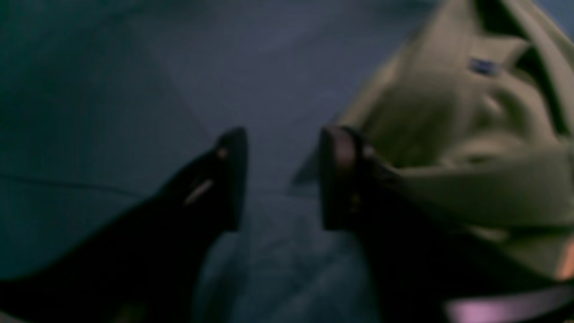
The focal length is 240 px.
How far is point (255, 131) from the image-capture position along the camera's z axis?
168 millimetres

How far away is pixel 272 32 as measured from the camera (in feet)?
0.55

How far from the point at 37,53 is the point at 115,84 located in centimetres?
4.7

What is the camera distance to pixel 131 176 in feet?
0.51

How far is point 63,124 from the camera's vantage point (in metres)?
0.15

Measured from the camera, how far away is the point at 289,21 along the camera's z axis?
0.555ft

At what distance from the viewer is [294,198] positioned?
177 millimetres

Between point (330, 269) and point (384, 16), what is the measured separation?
19.7 cm

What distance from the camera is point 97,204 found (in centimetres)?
15.2

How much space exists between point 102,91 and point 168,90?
0.04 m

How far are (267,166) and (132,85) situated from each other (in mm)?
100

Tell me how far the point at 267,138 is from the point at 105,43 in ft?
0.38

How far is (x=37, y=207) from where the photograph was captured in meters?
0.15

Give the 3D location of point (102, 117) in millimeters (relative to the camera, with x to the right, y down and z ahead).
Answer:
(-118, -29, 150)

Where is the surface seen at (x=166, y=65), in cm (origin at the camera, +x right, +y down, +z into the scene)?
(-8.1, -6.3, 15.6)

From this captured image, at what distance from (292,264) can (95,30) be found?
0.659 feet

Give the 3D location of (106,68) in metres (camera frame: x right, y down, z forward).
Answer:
(-0.115, -0.059, 0.150)

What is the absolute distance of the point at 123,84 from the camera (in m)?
0.15
